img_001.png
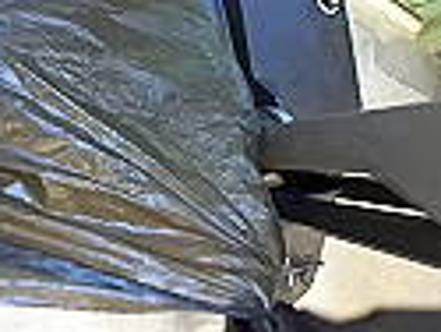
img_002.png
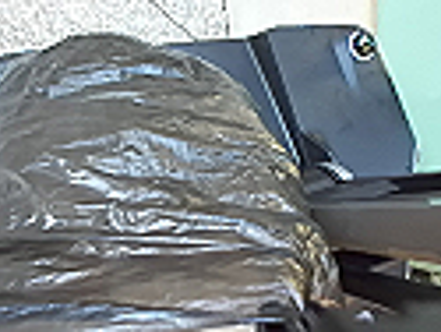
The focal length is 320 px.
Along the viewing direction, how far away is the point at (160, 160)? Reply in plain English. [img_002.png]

The point at (160, 160) appears at a camera distance of 171 mm.

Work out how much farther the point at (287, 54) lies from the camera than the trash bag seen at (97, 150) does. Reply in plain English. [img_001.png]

The depth gap between the trash bag seen at (97, 150) and the farther point at (287, 54) is 400 mm.

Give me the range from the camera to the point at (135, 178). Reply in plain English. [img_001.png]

The distance from the camera to the point at (135, 178) comes out to 123 mm.

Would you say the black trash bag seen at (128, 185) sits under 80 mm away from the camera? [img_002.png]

no

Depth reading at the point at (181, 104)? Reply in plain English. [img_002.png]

The camera sees the point at (181, 104) at a depth of 203 mm.

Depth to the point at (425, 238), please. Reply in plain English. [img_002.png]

Relative to the camera, the point at (425, 238) sits at a depth of 187 mm.

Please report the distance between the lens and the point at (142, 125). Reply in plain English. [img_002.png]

The distance from the camera to the point at (142, 125) is 183 mm.

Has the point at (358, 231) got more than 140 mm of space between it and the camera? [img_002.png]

yes

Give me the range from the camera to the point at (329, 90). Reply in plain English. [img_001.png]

From where the picture was taken, the point at (329, 90) is about 569 mm away.

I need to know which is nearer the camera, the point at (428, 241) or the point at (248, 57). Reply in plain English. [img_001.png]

Of the point at (428, 241) and the point at (248, 57), the camera is closer to the point at (428, 241).

